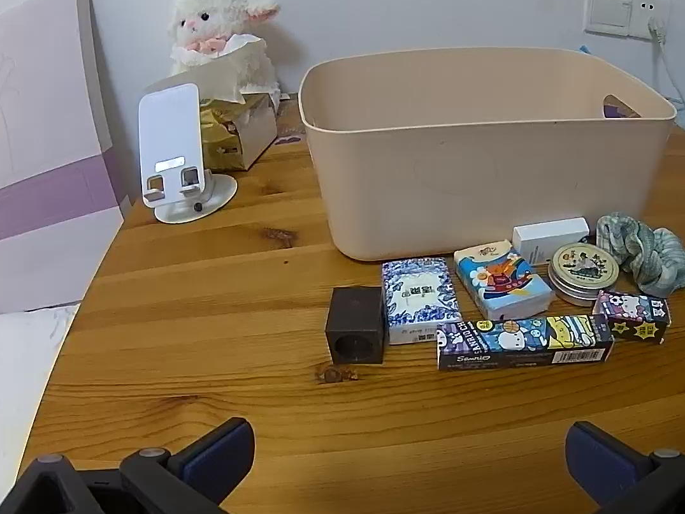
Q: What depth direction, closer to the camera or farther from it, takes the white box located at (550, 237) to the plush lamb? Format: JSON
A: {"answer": "farther"}
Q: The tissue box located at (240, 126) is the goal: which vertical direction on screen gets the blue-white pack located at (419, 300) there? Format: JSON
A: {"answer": "up"}
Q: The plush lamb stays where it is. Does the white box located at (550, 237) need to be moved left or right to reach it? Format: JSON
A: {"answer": "left"}
